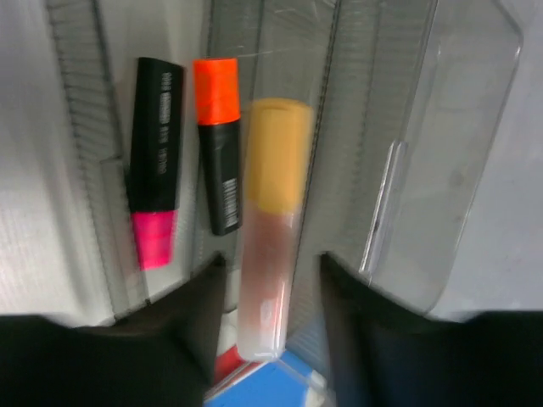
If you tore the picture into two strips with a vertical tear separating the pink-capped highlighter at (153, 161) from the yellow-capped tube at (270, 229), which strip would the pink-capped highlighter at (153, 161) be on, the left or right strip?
left
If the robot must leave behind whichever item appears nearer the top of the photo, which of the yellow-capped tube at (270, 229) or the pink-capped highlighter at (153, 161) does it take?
the yellow-capped tube
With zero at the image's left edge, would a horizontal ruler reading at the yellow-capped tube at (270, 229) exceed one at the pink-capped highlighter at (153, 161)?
yes
